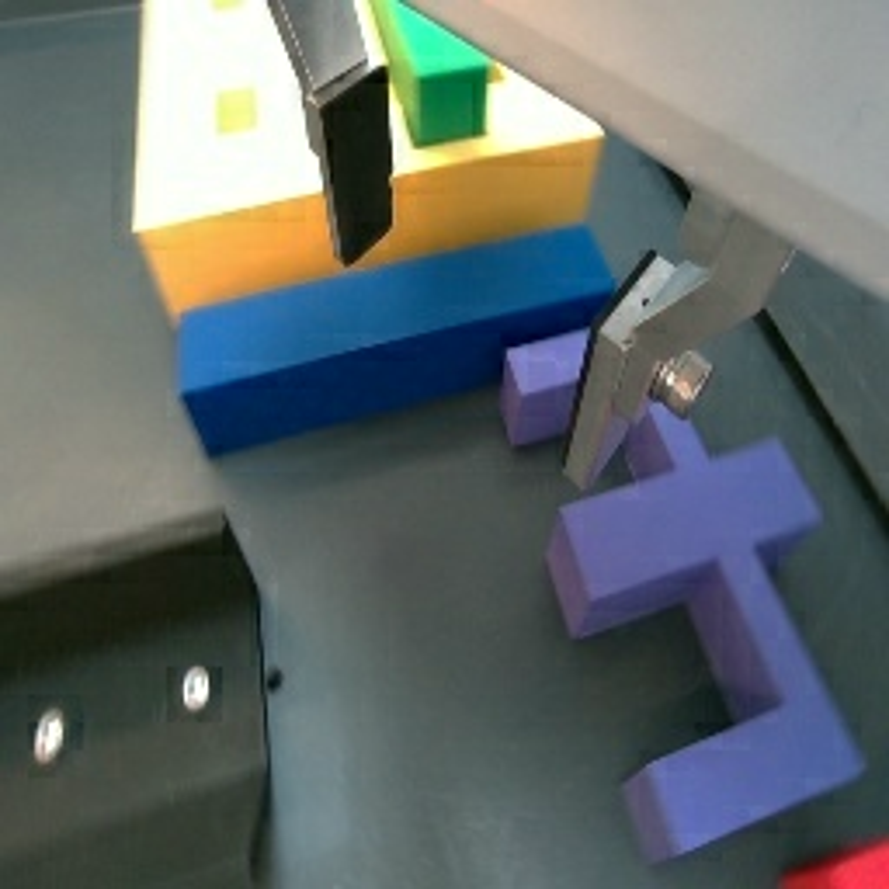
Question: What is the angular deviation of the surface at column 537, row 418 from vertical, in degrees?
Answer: 1°.

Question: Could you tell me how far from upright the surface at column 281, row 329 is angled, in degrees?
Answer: 89°.

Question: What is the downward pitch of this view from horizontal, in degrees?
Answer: 55°.

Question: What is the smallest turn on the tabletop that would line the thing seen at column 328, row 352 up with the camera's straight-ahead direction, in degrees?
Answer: 72°.

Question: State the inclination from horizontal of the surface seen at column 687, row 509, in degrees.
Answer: 0°.

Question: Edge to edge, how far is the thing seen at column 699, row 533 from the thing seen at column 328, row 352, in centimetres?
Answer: 5 cm.

